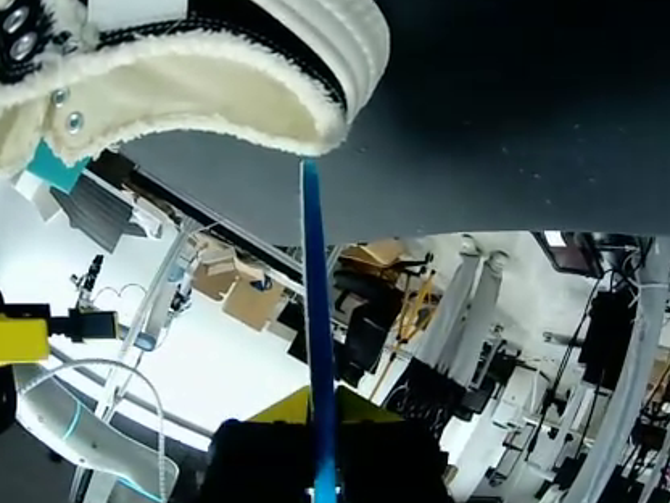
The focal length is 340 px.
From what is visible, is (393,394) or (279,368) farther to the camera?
(279,368)

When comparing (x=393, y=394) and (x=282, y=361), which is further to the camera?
(x=282, y=361)

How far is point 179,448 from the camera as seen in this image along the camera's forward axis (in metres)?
2.820

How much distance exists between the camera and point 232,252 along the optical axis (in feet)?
4.942

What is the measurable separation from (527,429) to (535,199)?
202.34 inches

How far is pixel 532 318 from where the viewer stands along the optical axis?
2575 millimetres

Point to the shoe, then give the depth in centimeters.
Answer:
(166, 24), 7.7 centimeters

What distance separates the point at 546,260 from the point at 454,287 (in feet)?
1.934

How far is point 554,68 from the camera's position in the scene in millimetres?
87

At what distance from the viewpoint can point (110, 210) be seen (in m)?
2.514

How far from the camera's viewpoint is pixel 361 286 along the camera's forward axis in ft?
8.490

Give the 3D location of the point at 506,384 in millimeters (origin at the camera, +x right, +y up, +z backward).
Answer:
(2296, -1741, -3838)

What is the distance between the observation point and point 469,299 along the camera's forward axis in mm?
1900

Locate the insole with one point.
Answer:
(318, 381)

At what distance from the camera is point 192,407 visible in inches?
118.11

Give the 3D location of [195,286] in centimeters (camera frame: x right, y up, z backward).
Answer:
(-76.7, -19.0, -175.2)

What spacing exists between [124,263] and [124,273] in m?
0.090

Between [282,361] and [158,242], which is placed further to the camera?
[282,361]

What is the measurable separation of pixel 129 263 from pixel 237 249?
6.397ft
